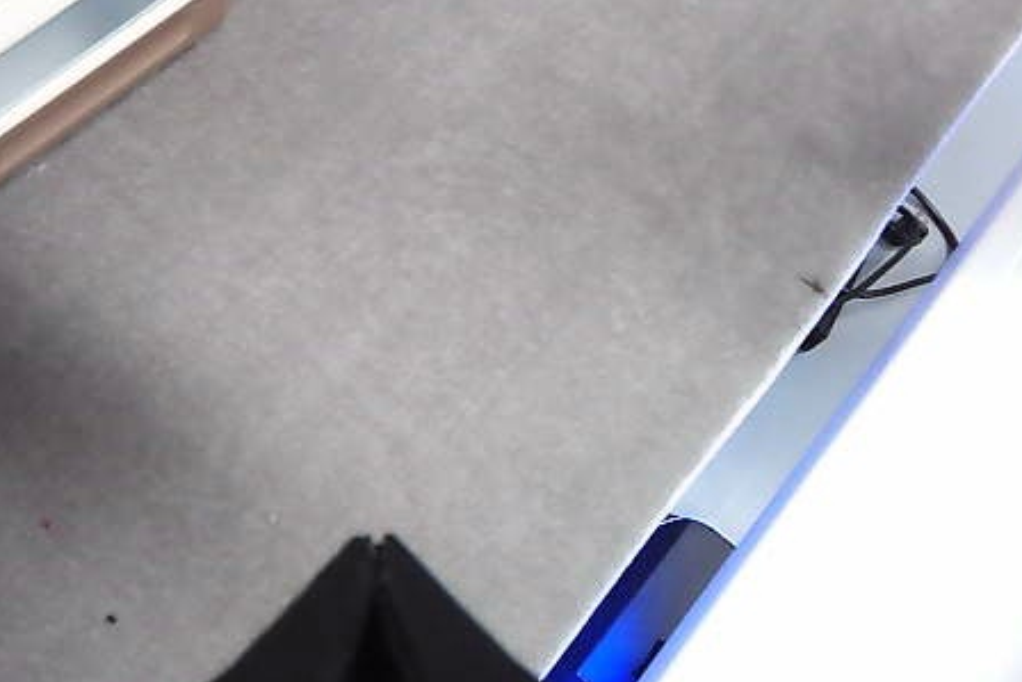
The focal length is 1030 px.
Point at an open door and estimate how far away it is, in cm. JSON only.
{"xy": [83, 17], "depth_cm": 33.6}
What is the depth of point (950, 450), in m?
0.365
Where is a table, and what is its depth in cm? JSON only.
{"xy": [496, 224], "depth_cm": 37.6}
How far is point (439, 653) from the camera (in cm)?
9.7
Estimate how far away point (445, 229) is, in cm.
37.4
